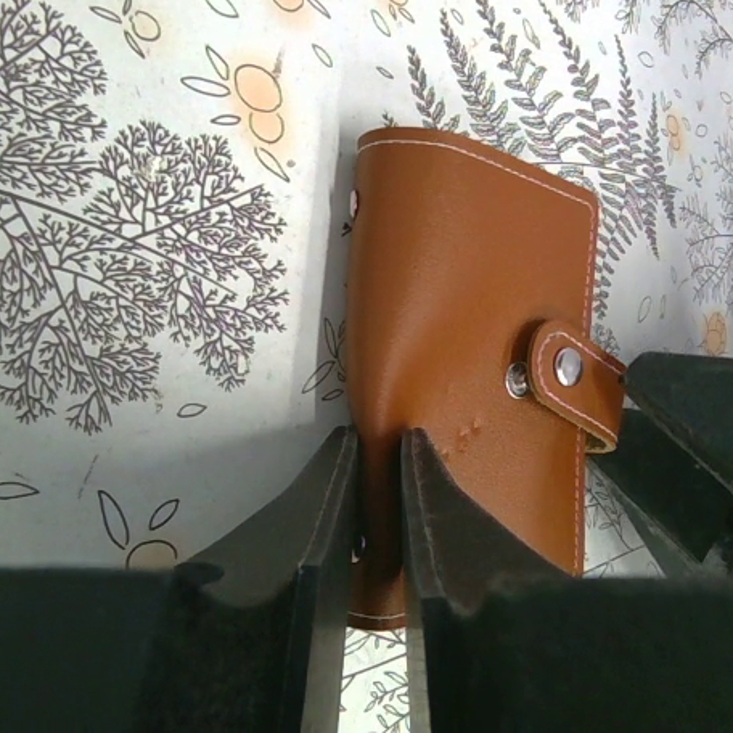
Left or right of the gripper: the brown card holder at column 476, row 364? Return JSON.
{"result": "right"}
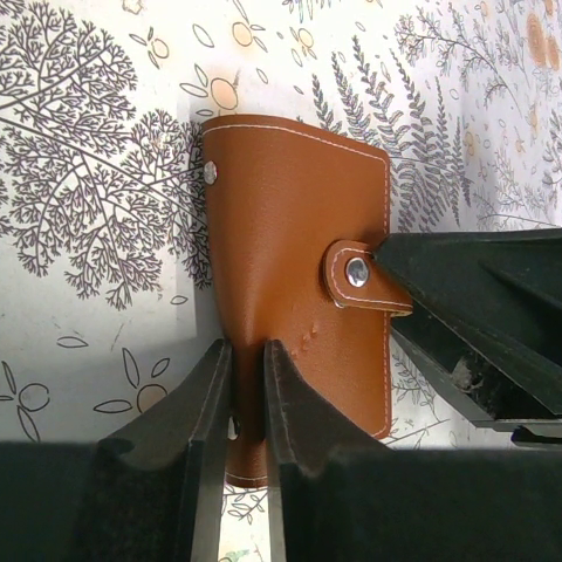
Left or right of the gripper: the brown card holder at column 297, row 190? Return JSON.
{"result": "right"}
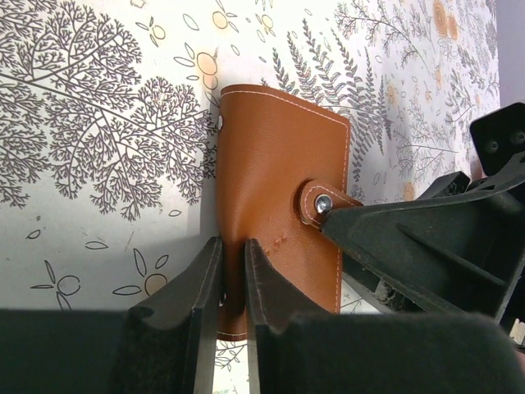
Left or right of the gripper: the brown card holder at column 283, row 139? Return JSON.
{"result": "right"}
